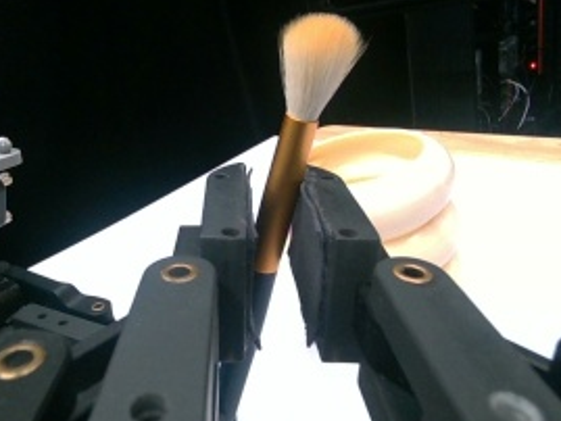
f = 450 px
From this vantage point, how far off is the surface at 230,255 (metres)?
about 0.080 meters
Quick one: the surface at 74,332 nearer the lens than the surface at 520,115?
yes
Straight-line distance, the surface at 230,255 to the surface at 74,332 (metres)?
about 0.107 meters
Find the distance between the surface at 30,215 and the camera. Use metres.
about 0.881 meters
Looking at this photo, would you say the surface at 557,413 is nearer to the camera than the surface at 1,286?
yes
